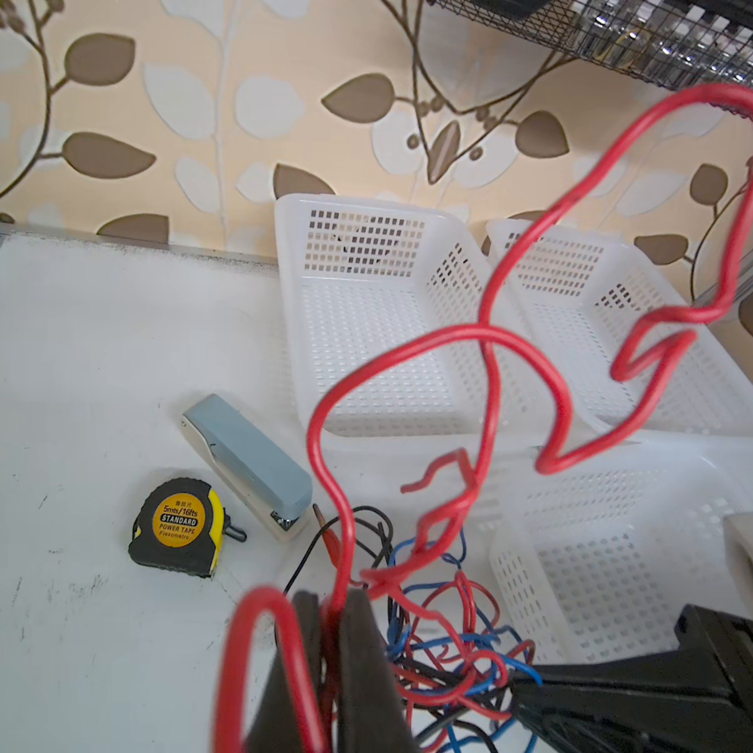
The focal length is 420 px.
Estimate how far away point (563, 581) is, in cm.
41.1
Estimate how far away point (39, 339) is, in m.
0.461
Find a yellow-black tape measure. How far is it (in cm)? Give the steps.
Location: (182, 524)
Opposite edges: (138, 515), (245, 537)
Size in the image = √((245 − 138)² + (537 − 515)²) = 109 px
True size ≈ 9.1 cm
Depth = focal length × true size ÷ size in the image = 420 × 9.1 ÷ 109 = 35.1 cm
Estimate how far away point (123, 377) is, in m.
0.454
